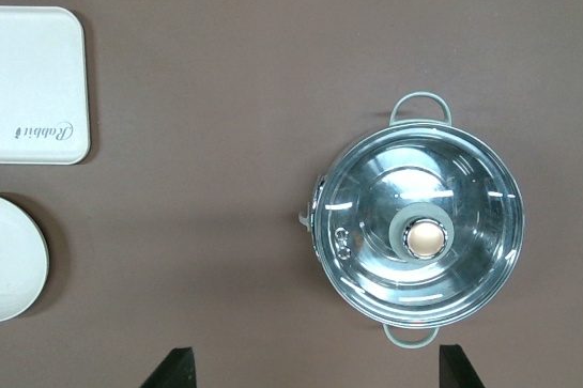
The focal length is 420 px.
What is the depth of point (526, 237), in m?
0.604
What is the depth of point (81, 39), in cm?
58.4
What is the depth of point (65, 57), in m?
0.588
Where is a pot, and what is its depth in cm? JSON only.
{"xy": [420, 226], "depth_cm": 42.0}
